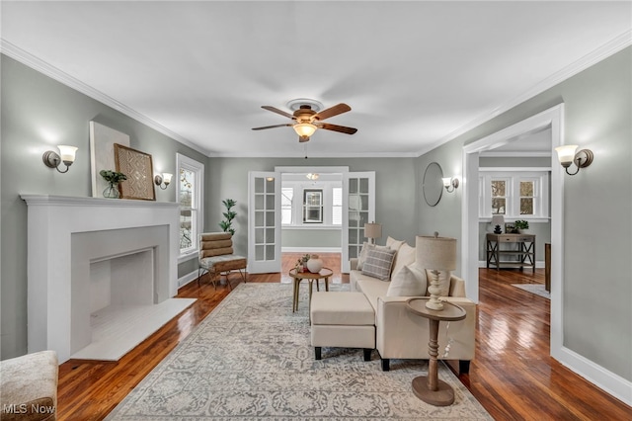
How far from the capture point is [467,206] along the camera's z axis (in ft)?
13.8

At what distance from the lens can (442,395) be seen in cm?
204

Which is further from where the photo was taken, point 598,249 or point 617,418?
point 598,249

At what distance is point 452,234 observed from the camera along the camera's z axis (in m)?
4.67

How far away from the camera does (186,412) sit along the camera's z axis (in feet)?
6.27

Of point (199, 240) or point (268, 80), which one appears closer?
point (268, 80)

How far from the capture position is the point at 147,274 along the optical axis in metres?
3.96

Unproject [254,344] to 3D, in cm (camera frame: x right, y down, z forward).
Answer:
(-61, 131, 285)

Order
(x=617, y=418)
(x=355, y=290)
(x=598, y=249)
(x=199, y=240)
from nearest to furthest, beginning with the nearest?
(x=617, y=418), (x=598, y=249), (x=355, y=290), (x=199, y=240)

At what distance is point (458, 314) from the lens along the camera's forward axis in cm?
204

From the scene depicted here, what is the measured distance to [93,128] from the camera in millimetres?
3021

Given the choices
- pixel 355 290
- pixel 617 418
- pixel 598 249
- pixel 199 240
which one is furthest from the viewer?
pixel 199 240

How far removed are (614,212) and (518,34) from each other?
4.84 feet

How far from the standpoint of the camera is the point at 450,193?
4762mm

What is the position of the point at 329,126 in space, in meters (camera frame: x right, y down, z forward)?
(0.14, -0.90, 3.14)

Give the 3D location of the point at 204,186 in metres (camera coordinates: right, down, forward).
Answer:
(-2.32, -0.50, 6.06)

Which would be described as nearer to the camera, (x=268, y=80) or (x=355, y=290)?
(x=268, y=80)

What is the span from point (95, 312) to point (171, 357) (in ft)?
5.76

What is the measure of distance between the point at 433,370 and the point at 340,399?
2.30 ft

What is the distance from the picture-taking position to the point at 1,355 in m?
2.21

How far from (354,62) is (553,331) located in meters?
2.98

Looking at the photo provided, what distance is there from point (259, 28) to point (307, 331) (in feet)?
9.27

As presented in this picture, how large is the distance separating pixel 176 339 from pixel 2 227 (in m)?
1.71
